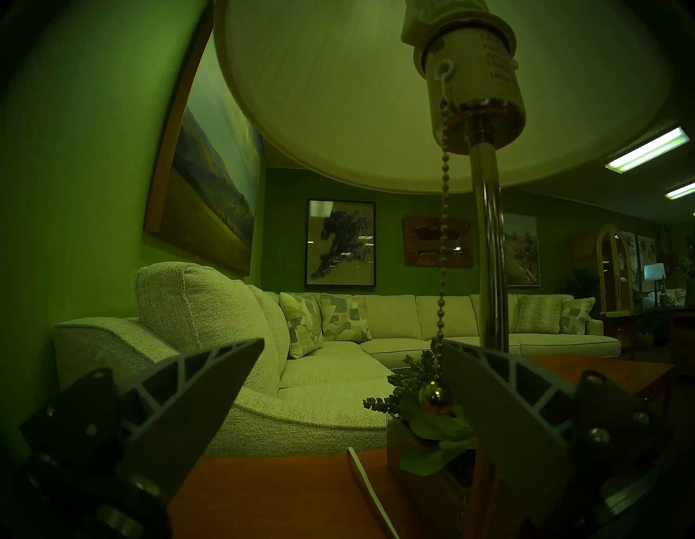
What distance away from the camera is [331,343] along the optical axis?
2.154 metres

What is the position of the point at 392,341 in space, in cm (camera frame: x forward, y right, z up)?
(237.4, 42.5, -66.8)

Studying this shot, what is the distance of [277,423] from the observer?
42.3cm

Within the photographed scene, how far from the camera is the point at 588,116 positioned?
0.135 metres

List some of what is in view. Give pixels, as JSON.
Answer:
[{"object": "small round knob", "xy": [436, 397]}]

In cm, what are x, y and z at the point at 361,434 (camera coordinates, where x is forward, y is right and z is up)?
(44.0, 2.6, -29.2)

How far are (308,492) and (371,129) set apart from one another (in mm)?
411

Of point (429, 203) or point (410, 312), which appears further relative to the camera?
point (429, 203)

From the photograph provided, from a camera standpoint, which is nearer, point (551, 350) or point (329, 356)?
point (329, 356)

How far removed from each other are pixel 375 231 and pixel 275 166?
1351 millimetres

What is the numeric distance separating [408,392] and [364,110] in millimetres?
290

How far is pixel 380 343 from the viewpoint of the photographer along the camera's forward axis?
2317mm

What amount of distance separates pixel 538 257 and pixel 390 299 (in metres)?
2.337

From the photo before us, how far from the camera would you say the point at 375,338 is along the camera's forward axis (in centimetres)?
249.1

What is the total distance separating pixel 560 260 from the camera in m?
3.441

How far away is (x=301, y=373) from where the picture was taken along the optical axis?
1.277 m

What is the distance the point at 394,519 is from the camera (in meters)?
0.249

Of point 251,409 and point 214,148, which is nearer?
point 251,409
